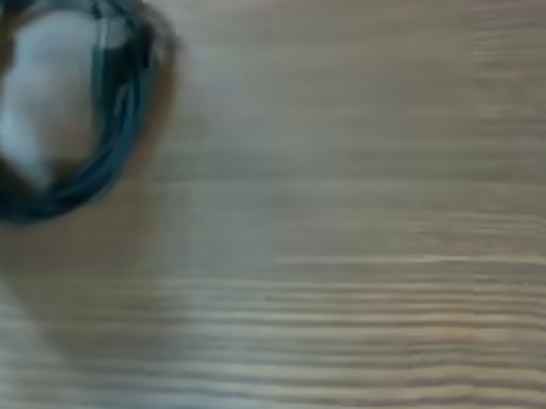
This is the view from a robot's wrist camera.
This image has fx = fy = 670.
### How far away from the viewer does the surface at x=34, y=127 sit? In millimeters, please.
352 mm

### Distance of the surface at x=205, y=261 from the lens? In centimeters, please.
31.9 cm

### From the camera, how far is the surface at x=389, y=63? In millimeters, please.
299 mm

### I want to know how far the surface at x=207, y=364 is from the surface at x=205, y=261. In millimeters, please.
49 mm

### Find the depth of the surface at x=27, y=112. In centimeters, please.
35.4 cm

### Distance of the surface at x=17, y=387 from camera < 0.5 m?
yes

